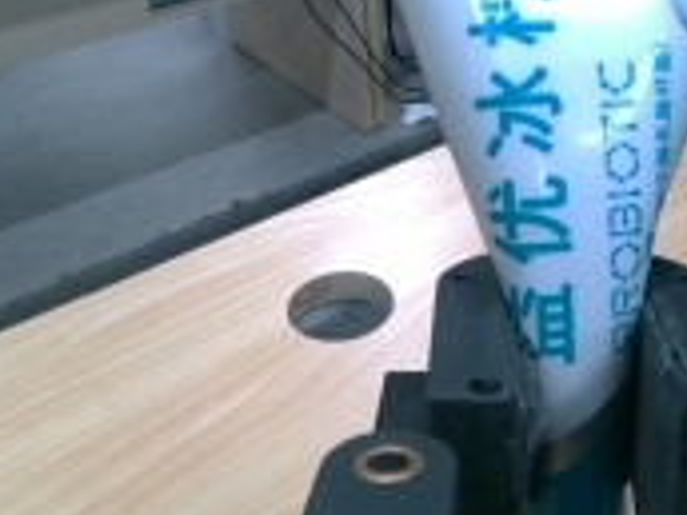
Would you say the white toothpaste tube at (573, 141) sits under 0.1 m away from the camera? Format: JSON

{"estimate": true}

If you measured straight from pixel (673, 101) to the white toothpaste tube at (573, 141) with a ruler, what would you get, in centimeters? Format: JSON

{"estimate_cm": 1.0}

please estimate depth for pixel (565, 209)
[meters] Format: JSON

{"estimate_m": 0.080}

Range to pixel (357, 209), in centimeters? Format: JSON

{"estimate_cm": 47.2}

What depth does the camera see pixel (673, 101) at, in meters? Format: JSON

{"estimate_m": 0.077}

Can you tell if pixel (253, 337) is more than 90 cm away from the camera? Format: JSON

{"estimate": false}

